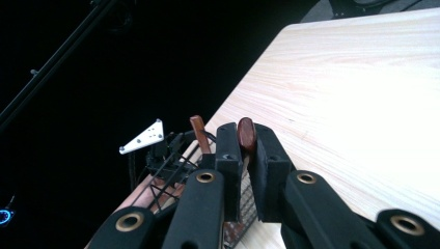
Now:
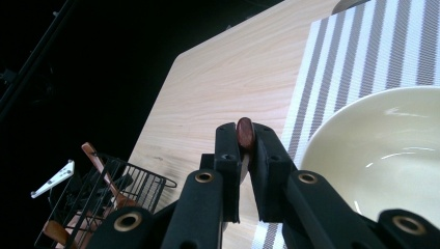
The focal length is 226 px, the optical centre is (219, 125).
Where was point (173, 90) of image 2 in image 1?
[279, 68]
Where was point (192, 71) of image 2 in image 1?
[315, 53]
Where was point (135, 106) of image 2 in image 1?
[203, 62]
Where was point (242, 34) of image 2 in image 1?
[424, 28]
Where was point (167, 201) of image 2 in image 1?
hidden
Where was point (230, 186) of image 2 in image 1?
on the gripper
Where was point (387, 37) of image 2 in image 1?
out of view
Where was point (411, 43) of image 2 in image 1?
out of view
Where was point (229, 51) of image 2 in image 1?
[393, 46]
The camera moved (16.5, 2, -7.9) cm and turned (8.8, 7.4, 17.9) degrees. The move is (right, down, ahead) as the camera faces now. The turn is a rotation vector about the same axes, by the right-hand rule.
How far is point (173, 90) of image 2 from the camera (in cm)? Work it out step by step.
Match in image 1: (279, 68)
Lens distortion: small
Without the rotation = (279, 68) rotated by (-8.8, -7.4, -17.9) degrees = (234, 94)
Shift in x = 234 - 173 = 61 px
Pixels from centre = 234 - 219 = 15 px
Depth = (focal length · move right - pixels from centre · move ahead) / shift = (226 · 16.5 - 15 · (-7.9)) / 61 = (3729 - (-118.5)) / 61 = 3847.5 / 61 = 63.1 cm
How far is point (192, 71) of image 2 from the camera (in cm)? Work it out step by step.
Match in image 1: (315, 53)
Lens distortion: small
Without the rotation = (315, 53) rotated by (-8.8, -7.4, -17.9) degrees = (260, 72)
Shift in x = 260 - 192 = 68 px
Pixels from centre = 260 - 219 = 41 px
Depth = (focal length · move right - pixels from centre · move ahead) / shift = (226 · 16.5 - 41 · (-7.9)) / 68 = (3729 - (-323.9)) / 68 = 4052.9 / 68 = 59.6 cm
